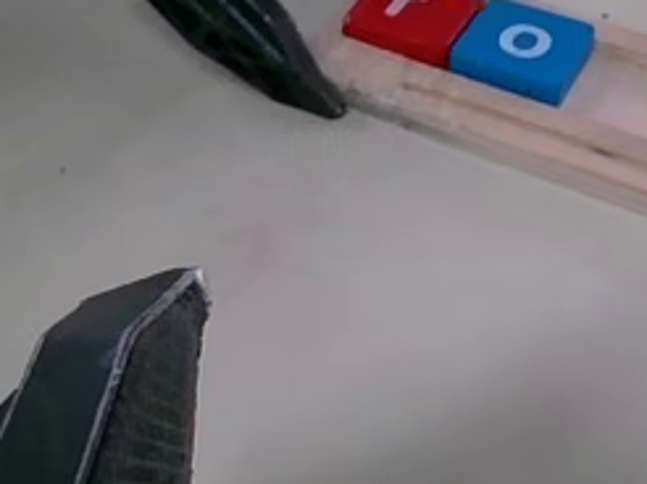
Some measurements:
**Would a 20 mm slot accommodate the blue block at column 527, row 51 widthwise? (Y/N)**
N

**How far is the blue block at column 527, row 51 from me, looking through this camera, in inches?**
11.0 in

